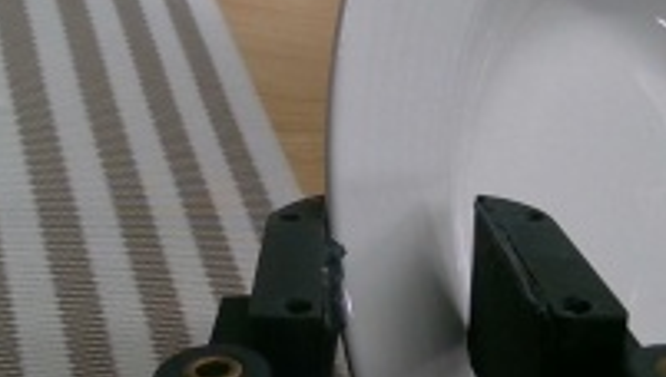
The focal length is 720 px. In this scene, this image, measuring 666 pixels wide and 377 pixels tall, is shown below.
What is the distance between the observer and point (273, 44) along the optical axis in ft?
1.040

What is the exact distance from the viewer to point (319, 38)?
1.119 feet

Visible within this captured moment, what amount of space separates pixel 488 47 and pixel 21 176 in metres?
0.134

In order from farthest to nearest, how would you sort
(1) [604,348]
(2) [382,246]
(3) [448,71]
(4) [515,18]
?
(4) [515,18]
(3) [448,71]
(2) [382,246]
(1) [604,348]

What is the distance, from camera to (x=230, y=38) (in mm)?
302

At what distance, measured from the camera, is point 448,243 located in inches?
4.41

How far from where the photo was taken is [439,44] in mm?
121

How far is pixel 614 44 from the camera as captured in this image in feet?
0.611

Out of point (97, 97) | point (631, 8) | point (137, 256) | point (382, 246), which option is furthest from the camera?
point (97, 97)

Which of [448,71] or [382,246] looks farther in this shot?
[448,71]

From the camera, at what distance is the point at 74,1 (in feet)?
0.873

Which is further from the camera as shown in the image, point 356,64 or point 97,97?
point 97,97

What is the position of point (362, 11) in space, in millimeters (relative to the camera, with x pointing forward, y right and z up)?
(107, 4, 26)

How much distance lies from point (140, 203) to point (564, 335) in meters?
0.171

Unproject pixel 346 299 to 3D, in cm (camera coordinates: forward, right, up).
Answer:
(9.4, 0.2, -1.5)

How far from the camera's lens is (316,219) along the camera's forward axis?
99 mm

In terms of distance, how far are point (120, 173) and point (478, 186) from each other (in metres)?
0.121

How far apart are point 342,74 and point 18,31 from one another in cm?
17.9

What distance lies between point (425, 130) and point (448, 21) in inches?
0.88

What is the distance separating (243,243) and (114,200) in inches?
1.68

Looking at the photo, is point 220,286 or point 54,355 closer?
point 54,355

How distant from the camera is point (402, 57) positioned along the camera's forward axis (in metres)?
0.113

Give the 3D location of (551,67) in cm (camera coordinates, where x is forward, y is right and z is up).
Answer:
(17.5, 5.3, 2.9)
